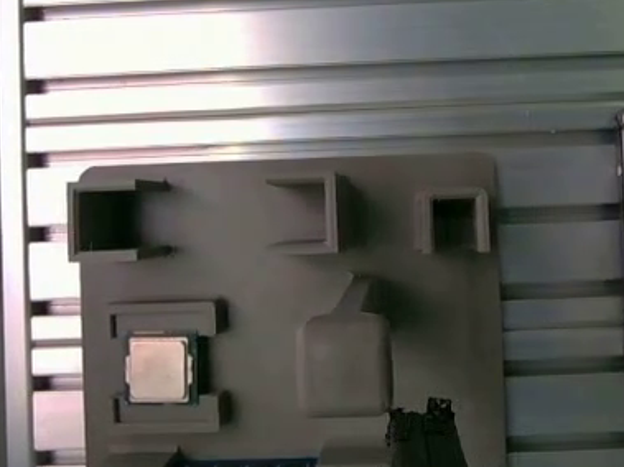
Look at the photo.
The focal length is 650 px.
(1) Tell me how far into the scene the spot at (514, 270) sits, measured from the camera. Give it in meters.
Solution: Roughly 0.335 meters.
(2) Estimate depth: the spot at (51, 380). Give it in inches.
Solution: Roughly 14.7 inches.
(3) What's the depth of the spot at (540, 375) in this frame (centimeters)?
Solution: Roughly 33.5 centimeters.
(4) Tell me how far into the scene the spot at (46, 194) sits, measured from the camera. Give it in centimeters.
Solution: Roughly 36.8 centimeters.
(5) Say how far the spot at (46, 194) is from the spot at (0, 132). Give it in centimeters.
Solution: Roughly 4.3 centimeters.
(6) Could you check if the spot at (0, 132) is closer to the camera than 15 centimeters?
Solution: Nope.
